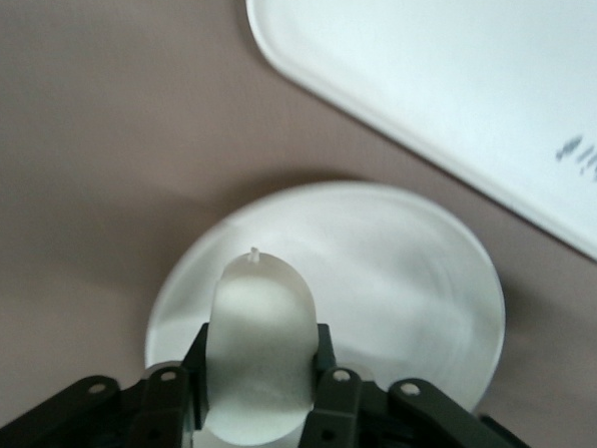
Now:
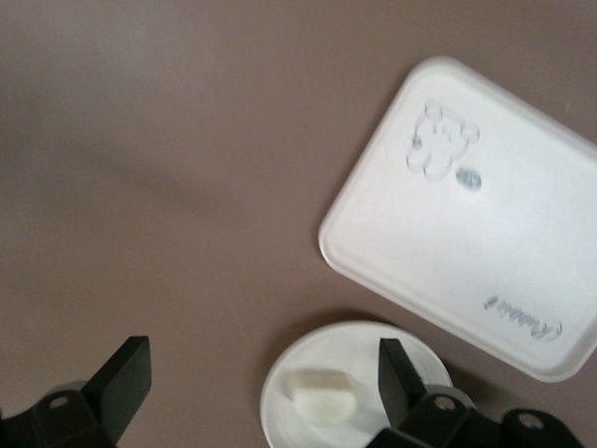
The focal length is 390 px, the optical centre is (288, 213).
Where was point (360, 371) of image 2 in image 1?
[336, 286]
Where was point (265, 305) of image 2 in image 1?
[146, 166]
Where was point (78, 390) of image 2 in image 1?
on the gripper
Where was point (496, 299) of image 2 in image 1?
[578, 141]
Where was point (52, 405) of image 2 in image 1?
on the gripper
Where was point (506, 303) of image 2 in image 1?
[594, 148]
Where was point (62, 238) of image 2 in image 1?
out of view
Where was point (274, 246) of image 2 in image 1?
[152, 28]
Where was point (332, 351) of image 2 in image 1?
[284, 252]
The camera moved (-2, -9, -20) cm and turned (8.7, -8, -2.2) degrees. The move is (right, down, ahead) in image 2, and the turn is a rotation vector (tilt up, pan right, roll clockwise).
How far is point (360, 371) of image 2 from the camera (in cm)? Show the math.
In image 1: (336, 286)
Lens distortion: small
With the camera's turn undone = (336, 286) rotated by (-8.7, 8, 2.2) degrees = (392, 356)
Shift in x = 392 - 360 = 32 px
Pixels from centre = 392 - 288 = 104 px
Depth = (focal length * move right - pixels from centre * move ahead) / shift = (390 * (-2) - 104 * (-20)) / 32 = (-780 - (-2080)) / 32 = 1300 / 32 = 40.6 cm
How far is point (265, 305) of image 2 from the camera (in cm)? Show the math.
In image 1: (146, 166)
Lens distortion: small
With the camera's turn undone = (146, 166) rotated by (-8.7, 8, 2.2) degrees = (207, 222)
Shift in y = 222 - 305 = -83 px
Pixels from centre = 222 - 213 = 9 px
Depth = (focal length * move down - pixels from centre * move ahead) / shift = (390 * (-9) - 9 * (-20)) / (-83) = (-3510 - (-180)) / (-83) = -3330 / (-83) = 40.1 cm
